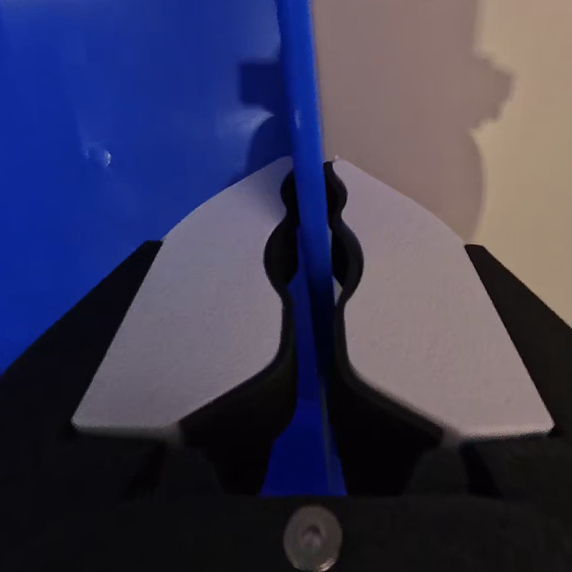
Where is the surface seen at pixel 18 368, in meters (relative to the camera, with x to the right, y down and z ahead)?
(-0.038, 0.011, 0.076)

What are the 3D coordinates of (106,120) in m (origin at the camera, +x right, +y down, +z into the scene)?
(-0.072, -0.068, 0.191)

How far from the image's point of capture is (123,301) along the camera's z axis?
0.084m

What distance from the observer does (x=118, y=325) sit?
0.265 feet

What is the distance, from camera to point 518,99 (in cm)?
15.9

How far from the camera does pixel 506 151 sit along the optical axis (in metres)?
0.170

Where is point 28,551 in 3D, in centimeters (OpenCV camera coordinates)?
(-2.5, 2.5, 5.5)

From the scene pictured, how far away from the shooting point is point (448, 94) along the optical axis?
163 mm

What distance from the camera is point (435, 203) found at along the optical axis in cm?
18.7

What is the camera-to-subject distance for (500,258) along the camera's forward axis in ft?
0.637

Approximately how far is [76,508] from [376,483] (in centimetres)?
9.5

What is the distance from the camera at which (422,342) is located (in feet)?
0.250

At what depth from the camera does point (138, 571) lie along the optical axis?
0.173 feet
